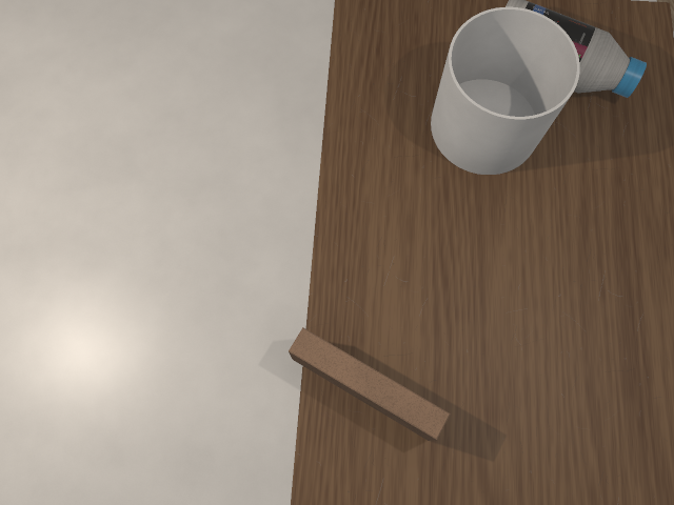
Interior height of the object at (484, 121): 8.9 cm
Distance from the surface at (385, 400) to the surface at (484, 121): 20.6 cm
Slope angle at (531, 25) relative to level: 90 deg
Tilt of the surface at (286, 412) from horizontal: 0 deg
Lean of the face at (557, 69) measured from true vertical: 0 deg
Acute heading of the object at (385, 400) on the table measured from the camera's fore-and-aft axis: 59 deg
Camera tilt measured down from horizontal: 72 deg
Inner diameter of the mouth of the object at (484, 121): 8.9 cm
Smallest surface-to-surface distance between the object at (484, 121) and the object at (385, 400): 18.6 cm
